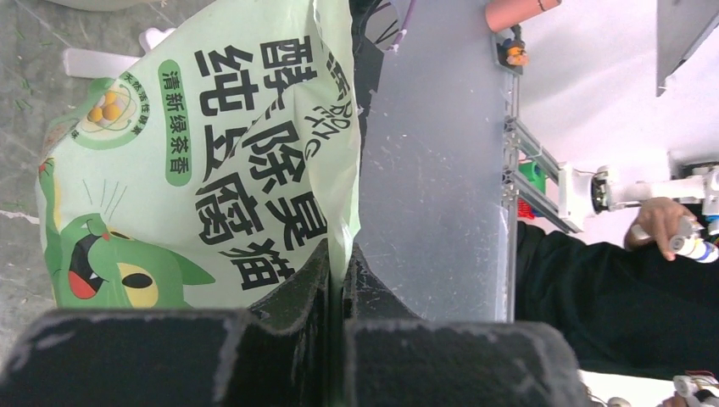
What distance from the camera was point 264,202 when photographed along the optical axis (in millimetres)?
145

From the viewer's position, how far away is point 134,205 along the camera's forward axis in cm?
15.5

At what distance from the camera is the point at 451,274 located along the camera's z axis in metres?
0.580

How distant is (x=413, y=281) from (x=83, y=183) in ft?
1.380

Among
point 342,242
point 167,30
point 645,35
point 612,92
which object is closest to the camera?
point 342,242

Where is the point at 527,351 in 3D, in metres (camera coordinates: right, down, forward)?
(0.015, 0.013, 0.032)

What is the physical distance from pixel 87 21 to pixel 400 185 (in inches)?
14.64

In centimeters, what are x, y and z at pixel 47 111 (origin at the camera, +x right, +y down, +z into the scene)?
(-21.9, -6.6, 25.5)

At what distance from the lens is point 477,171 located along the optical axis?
26.50 inches

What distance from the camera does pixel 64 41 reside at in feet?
0.869

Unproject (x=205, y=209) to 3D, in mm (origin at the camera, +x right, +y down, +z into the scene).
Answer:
(-62, 1, 149)

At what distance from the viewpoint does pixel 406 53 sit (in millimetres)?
554

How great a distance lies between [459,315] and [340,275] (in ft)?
1.712

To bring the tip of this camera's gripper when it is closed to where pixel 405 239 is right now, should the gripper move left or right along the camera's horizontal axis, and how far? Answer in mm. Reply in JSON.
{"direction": "right", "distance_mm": 71}

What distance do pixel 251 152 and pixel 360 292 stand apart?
8.1 centimetres

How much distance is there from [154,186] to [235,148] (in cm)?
4.0

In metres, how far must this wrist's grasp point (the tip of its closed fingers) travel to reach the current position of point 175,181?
0.077

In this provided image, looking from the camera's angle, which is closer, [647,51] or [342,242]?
[342,242]

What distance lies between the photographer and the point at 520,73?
2.760ft

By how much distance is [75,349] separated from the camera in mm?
32

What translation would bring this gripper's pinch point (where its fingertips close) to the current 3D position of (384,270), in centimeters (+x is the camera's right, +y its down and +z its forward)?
(3.9, 6.5, 32.1)

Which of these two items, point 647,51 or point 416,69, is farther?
point 647,51

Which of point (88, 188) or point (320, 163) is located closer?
point (320, 163)

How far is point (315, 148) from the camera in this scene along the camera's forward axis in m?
0.128

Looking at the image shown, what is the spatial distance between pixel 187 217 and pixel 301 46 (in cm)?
8.5

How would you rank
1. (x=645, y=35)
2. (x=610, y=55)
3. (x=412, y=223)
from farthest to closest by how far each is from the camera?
1. (x=610, y=55)
2. (x=645, y=35)
3. (x=412, y=223)

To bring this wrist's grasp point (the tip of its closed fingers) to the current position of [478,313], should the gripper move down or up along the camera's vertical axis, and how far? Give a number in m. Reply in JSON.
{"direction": "down", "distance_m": 0.167}
